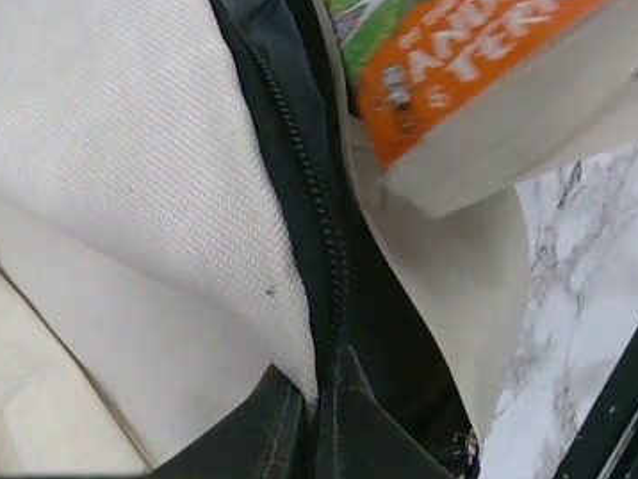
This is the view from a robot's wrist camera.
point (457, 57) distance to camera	151 millimeters
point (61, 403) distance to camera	277 millimeters
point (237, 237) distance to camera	116 millimeters
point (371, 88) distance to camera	168 millimeters
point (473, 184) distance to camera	160 millimeters
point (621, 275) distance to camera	337 millimeters
